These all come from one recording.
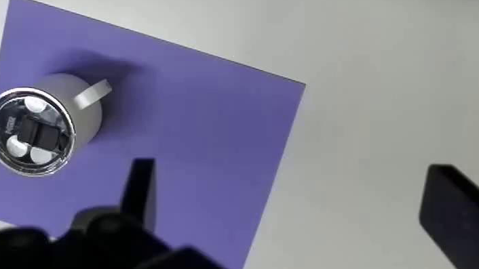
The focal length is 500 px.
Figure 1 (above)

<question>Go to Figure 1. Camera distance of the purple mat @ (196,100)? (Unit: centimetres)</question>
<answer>54.0 centimetres, roughly.</answer>
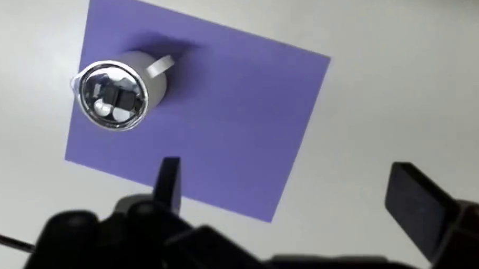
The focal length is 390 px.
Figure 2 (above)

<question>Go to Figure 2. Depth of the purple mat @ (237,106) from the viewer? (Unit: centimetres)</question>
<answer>It's roughly 54.0 centimetres from the lens.</answer>
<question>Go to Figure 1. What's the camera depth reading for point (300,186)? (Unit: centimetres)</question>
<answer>It's 56.8 centimetres away.</answer>
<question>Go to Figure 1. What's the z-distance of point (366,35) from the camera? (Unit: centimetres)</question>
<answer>Somewhere near 52.5 centimetres.</answer>
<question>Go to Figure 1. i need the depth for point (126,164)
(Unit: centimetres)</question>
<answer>55.7 centimetres.</answer>
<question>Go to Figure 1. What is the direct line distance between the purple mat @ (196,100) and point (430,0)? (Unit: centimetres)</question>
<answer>Close to 25.9 centimetres.</answer>
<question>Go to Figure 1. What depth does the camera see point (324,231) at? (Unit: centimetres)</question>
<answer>The depth is 58.2 centimetres.</answer>
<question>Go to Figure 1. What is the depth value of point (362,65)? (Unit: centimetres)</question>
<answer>About 53.3 centimetres.</answer>
